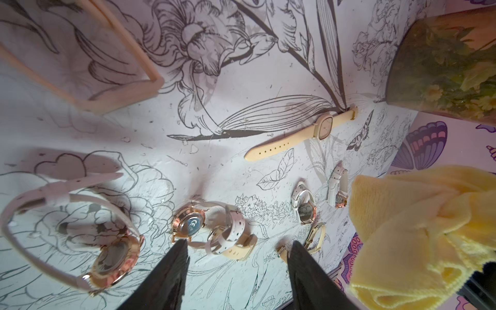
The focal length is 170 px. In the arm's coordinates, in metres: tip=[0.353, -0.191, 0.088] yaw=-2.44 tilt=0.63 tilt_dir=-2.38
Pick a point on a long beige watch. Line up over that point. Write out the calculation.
Long beige watch: at (328, 122)
Going straight down, the gripper lands at: (187, 182)
Gap right in the image ≈ 0.198 m
Gap up in the image ≈ 0.020 m
Image right, in the arm's axes = (cos(yaw), sin(yaw)) = (cos(-2.44), sin(-2.44)) = (-0.764, -0.645)
Image up, in the arm's axes = (-sin(yaw), cos(yaw)) = (0.645, -0.764)
Move = gap right × image right + gap up × image up = 0.198 × (-0.764, -0.645) + 0.020 × (0.645, -0.764) = (-0.138, -0.143) m
New position = tip + move = (0.353, -0.191) + (-0.138, -0.143) = (0.215, -0.334) m
Distance to move = √((-0.138)² + (-0.143)²) = 0.199 m
Lined up before the move (within 0.02 m)? 0.199 ≥ 0.02, so no
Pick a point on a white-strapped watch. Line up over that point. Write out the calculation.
White-strapped watch: at (116, 261)
Going straight down, the gripper lands at: (187, 182)
Gap right in the image ≈ -0.060 m
Gap up in the image ≈ -0.024 m
Image right, in the arm's axes = (cos(yaw), sin(yaw)) = (cos(-2.44), sin(-2.44)) = (-0.764, -0.645)
Image up, in the arm's axes = (-sin(yaw), cos(yaw)) = (0.645, -0.764)
Move = gap right × image right + gap up × image up = -0.060 × (-0.764, -0.645) + (-0.024) × (0.645, -0.764) = (0.030, 0.057) m
New position = tip + move = (0.353, -0.191) + (0.030, 0.057) = (0.383, -0.134) m
Distance to move = √(0.030² + 0.057²) = 0.064 m
Lined up before the move (within 0.02 m)? 0.064 ≥ 0.02, so no
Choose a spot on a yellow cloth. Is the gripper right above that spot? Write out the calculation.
Yellow cloth: at (422, 216)
Going straight down, the gripper lands at: (187, 182)
Gap right in the image ≈ 0.117 m
Gap up in the image ≈ -0.004 m
Image right, in the arm's axes = (cos(yaw), sin(yaw)) = (cos(-2.44), sin(-2.44)) = (-0.764, -0.645)
Image up, in the arm's axes = (-sin(yaw), cos(yaw)) = (0.645, -0.764)
Move = gap right × image right + gap up × image up = 0.117 × (-0.764, -0.645) + (-0.004) × (0.645, -0.764) = (-0.092, -0.072) m
New position = tip + move = (0.353, -0.191) + (-0.092, -0.072) = (0.261, -0.263) m
Distance to move = √((-0.092)² + (-0.072)²) = 0.117 m
Lined up (within 0.02 m)? 0.117 ≥ 0.02, so no
